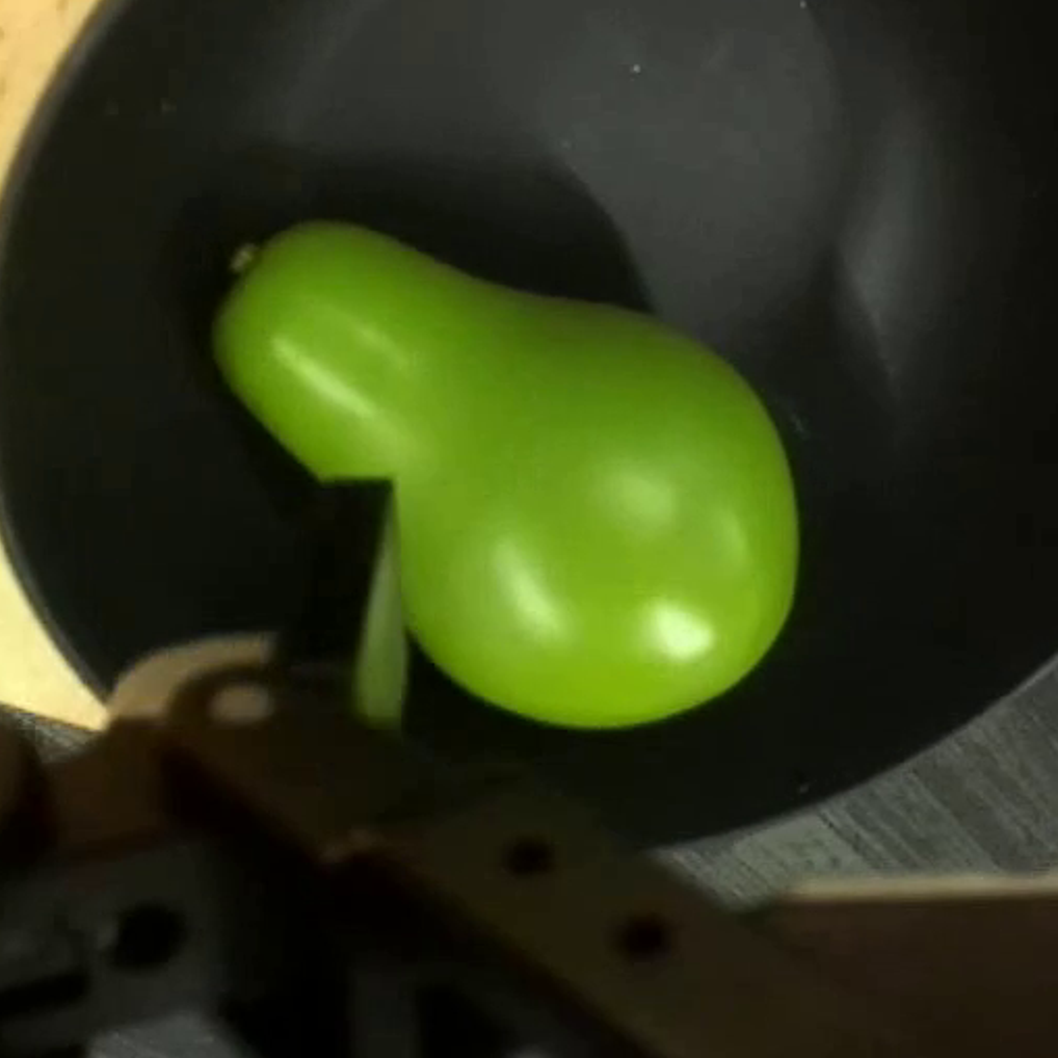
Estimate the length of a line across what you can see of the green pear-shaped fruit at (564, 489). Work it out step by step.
Physical size ≈ 8.4 cm
Endpoints: (375, 231), (716, 695)
Apparent size = √((716 − 375)² + (695 − 231)²) = 576 px
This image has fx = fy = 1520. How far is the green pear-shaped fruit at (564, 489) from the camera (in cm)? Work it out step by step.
Distance = focal length × physical size / apparent size = 1520 × 8.4 / 576 = 22.2 cm
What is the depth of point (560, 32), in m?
0.227
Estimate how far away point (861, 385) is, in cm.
26.4
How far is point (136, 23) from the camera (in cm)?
15.3
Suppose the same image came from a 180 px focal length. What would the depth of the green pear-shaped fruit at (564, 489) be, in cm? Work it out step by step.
Distance = focal length × physical size / apparent size = 180 × 8.4 / 576 = 2.6 cm
